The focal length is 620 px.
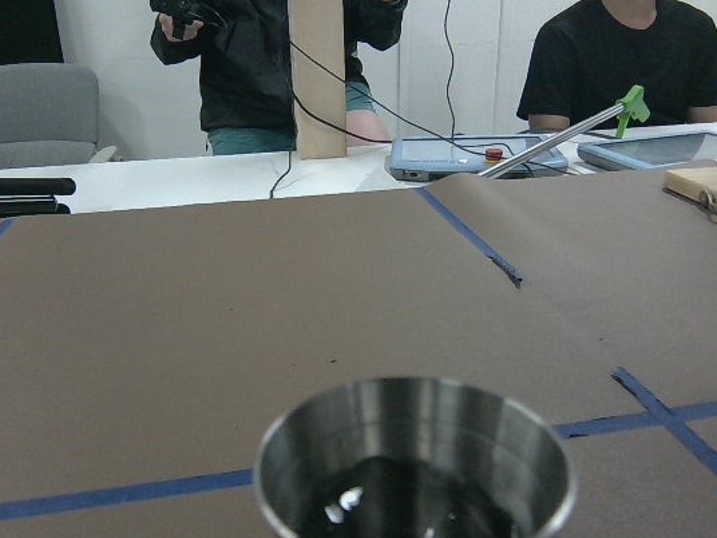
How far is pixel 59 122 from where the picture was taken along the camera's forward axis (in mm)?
2023

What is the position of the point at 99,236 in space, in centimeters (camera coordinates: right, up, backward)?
(-22.5, 2.9, -53.5)

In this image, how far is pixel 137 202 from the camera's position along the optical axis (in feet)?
3.239

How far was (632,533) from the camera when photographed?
9.08 inches

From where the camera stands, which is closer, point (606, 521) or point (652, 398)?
point (606, 521)

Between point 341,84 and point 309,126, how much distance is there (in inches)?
3.91

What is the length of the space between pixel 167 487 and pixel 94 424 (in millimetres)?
64

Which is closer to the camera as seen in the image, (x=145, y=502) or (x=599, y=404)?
(x=145, y=502)

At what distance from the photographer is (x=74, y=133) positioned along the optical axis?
2036 mm

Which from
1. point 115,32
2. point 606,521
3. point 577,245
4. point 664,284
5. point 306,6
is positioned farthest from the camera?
point 115,32

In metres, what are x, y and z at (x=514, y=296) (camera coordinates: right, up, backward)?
(0.103, -0.018, -0.413)

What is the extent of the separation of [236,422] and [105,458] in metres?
0.059

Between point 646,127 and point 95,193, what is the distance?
46.92 inches

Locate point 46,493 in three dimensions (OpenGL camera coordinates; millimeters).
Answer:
(-129, -93, -253)

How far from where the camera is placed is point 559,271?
451mm

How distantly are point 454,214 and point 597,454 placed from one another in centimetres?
32.5

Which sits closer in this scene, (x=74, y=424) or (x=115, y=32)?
(x=74, y=424)

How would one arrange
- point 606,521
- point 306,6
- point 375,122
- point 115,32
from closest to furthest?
1. point 606,521
2. point 306,6
3. point 375,122
4. point 115,32

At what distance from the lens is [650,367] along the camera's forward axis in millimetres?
333

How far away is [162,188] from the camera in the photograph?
3.506 ft

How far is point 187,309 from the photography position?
40.3cm

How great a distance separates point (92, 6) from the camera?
2141mm

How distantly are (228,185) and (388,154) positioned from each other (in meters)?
0.351
